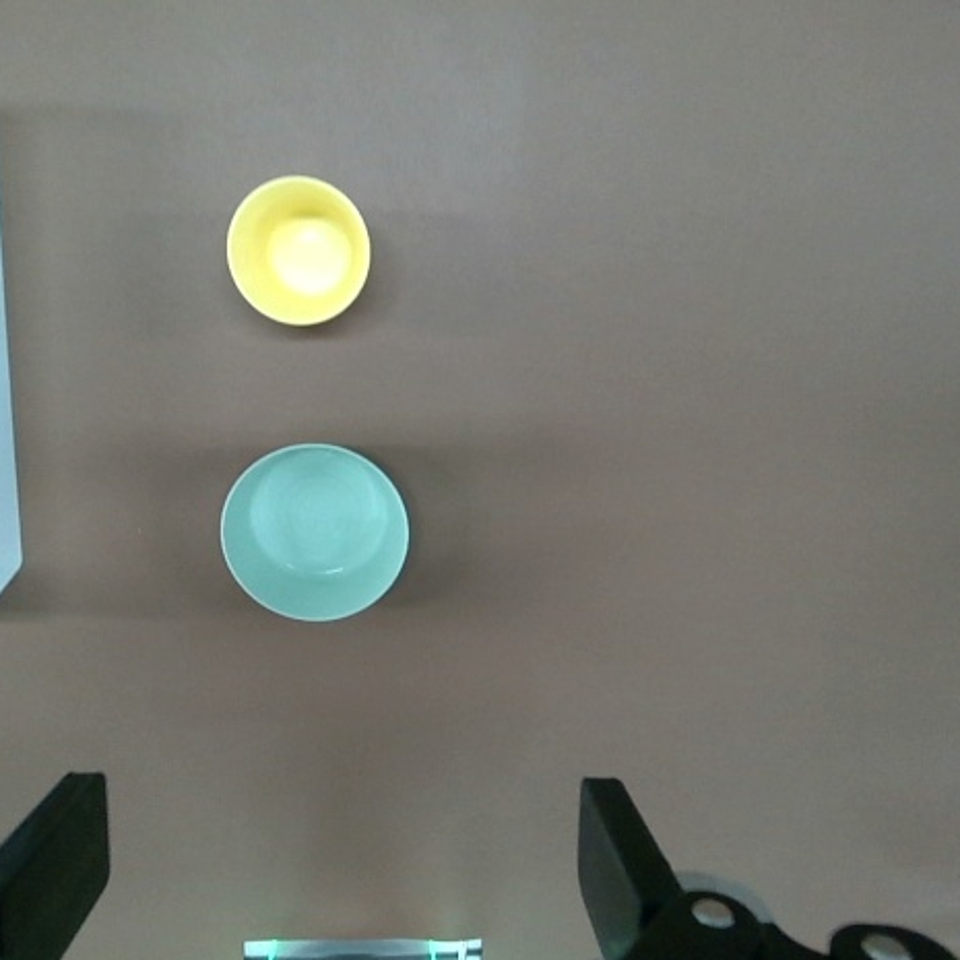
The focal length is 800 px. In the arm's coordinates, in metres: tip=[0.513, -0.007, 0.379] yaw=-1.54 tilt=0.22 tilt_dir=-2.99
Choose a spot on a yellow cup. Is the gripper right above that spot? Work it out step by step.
Yellow cup: pixel (298, 240)
Where the gripper would land: (366, 406)
Gap right in the picture ≈ -0.039 m
Gap up in the picture ≈ 0.107 m
Picture right, in the arm's axes = (cos(yaw), sin(yaw)) = (cos(-1.54), sin(-1.54)) = (0.031, -1.000)
Picture up, in the arm's axes = (-sin(yaw), cos(yaw)) = (1.000, 0.031)
Move = gap right · picture right + gap up · picture up = -0.039 · (0.031, -1.000) + 0.107 · (1.000, 0.031) = (0.106, 0.042) m
Goal = tip + move = (0.513, -0.007) + (0.106, 0.042) = (0.619, 0.035) m
Distance to move = √(0.106² + 0.042²) = 0.114 m
Lined up (within 0.02 m)? 0.114 ≥ 0.02, so no
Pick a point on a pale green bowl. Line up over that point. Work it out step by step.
Pale green bowl: pixel (316, 525)
Where the gripper would land: (366, 406)
Gap right in the picture ≈ -0.037 m
Gap up in the picture ≈ -0.083 m
Picture right, in the arm's axes = (cos(yaw), sin(yaw)) = (cos(-1.54), sin(-1.54)) = (0.031, -1.000)
Picture up, in the arm's axes = (-sin(yaw), cos(yaw)) = (1.000, 0.031)
Move = gap right · picture right + gap up · picture up = -0.037 · (0.031, -1.000) + (-0.083) · (1.000, 0.031) = (-0.084, 0.034) m
Goal = tip + move = (0.513, -0.007) + (-0.084, 0.034) = (0.429, 0.027) m
Distance to move = √((-0.084)² + 0.034²) = 0.091 m
Lined up already (within 0.02 m)? 0.091 ≥ 0.02, so no
